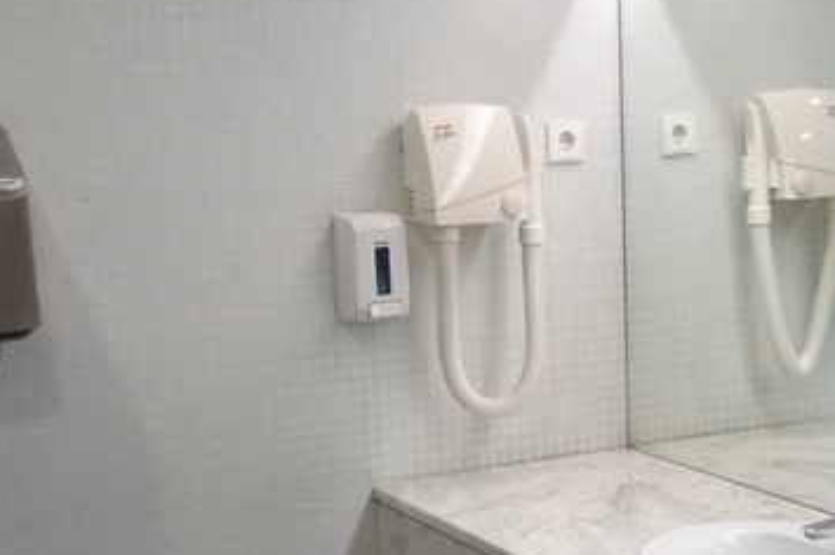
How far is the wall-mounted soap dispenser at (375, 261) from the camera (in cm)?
297.3
